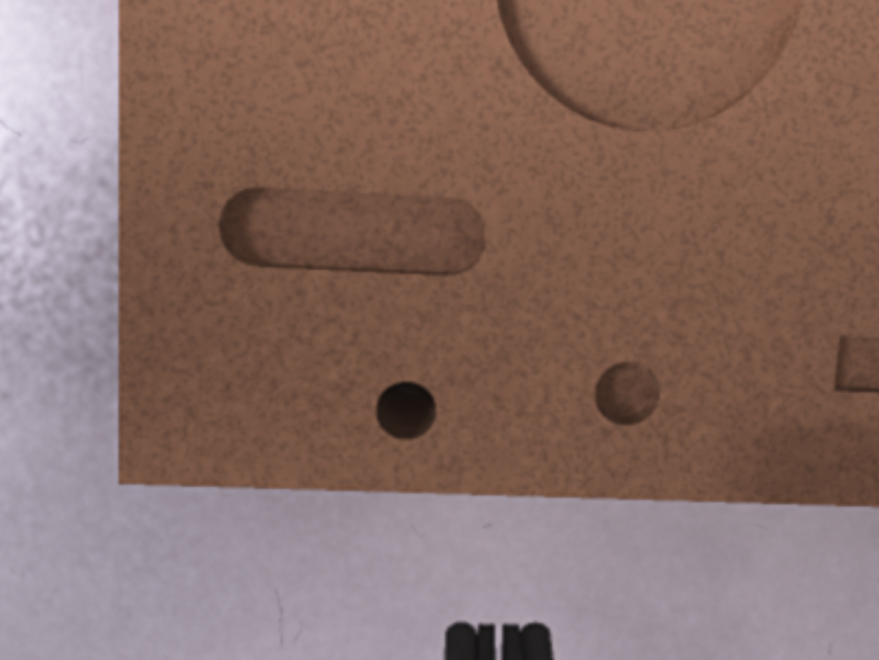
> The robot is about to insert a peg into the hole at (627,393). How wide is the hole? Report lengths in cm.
1.2
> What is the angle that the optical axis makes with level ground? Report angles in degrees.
77
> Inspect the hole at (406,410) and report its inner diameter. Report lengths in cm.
1.1
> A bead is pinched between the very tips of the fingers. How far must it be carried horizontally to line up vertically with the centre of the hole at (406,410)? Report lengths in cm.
2.0
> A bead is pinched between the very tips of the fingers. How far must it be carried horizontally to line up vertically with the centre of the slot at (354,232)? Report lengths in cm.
5.2
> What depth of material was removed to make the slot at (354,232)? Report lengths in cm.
0.4
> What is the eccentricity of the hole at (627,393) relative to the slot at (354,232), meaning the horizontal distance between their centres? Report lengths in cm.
5.7
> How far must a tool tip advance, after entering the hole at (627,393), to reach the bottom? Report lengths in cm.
0.5
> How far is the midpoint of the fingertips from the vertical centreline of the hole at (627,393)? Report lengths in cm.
3.2
